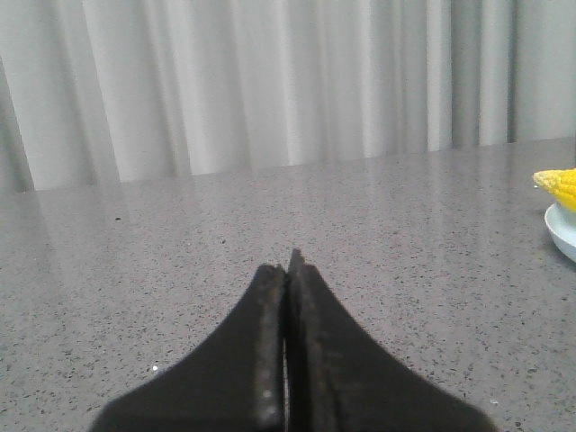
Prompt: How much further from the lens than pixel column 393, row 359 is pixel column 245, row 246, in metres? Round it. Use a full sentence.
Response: In this image, pixel column 245, row 246 is behind pixel column 393, row 359 by roughly 0.37 m.

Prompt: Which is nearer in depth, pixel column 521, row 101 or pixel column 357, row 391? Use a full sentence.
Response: Of pixel column 521, row 101 and pixel column 357, row 391, nearest the camera position is pixel column 357, row 391.

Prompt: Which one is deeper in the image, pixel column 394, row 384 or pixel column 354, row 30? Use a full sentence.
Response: Of pixel column 354, row 30 and pixel column 394, row 384, the more remote from the camera is pixel column 354, row 30.

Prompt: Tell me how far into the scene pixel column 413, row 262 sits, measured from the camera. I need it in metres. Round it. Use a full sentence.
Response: The distance from the camera to pixel column 413, row 262 comes out to 0.37 m.

